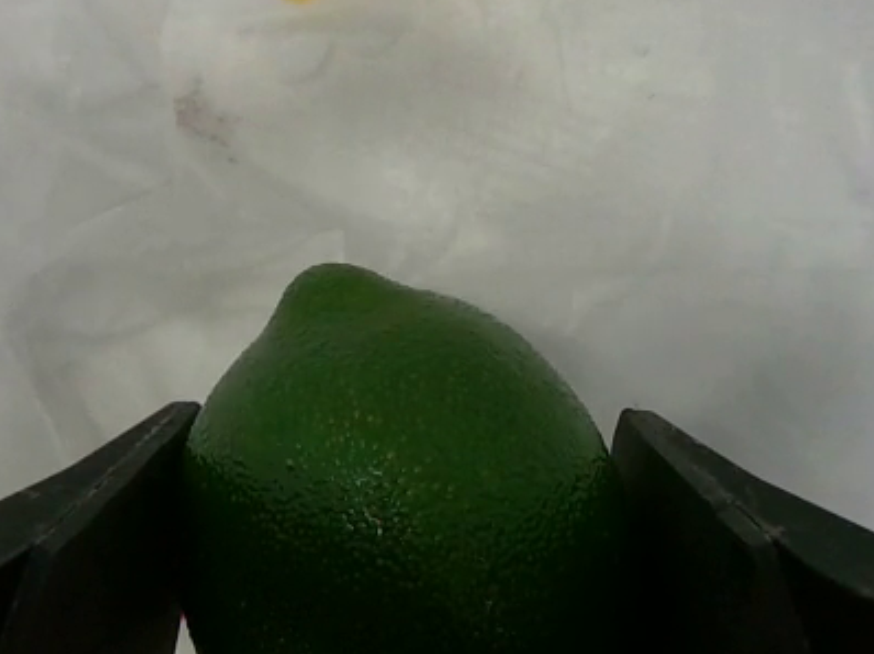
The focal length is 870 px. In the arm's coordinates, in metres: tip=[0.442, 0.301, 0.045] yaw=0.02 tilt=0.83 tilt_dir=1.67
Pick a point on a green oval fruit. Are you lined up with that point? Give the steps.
Green oval fruit: at (407, 549)
Where the gripper would land if it went straight down: (409, 424)
Error right in the image ≈ 0.006 m
Error up in the image ≈ -0.006 m
Image right, in the arm's axes = (cos(yaw), sin(yaw)) = (cos(0.02), sin(0.02)) = (1.000, 0.020)
Image up, in the arm's axes = (-sin(yaw), cos(yaw)) = (-0.020, 1.000)
Move = error right * image right + error up * image up = 0.006 * (1.000, 0.020) + (-0.006) * (-0.020, 1.000) = (0.006, -0.006) m
Goal = tip + move = (0.442, 0.301) + (0.006, -0.006) = (0.448, 0.295) m
Distance to move = sqrt(0.006^2 + (-0.006)^2) = 0.008 m
Lined up (within 0.02 m)? 0.008 < 0.02, so yes
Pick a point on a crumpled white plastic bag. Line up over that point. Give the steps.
Crumpled white plastic bag: at (594, 69)
Where the gripper would land if it went straight down: (409, 424)
Error right in the image ≈ 0.034 m
Error up in the image ≈ 0.066 m
Image right, in the arm's axes = (cos(yaw), sin(yaw)) = (cos(0.02), sin(0.02)) = (1.000, 0.020)
Image up, in the arm's axes = (-sin(yaw), cos(yaw)) = (-0.020, 1.000)
Move = error right * image right + error up * image up = 0.034 * (1.000, 0.020) + 0.066 * (-0.020, 1.000) = (0.033, 0.067) m
Goal = tip + move = (0.442, 0.301) + (0.033, 0.067) = (0.475, 0.368) m
Distance to move = sqrt(0.033^2 + 0.067^2) = 0.075 m
Lined up already (within 0.02 m)? 0.075 >= 0.02, so no
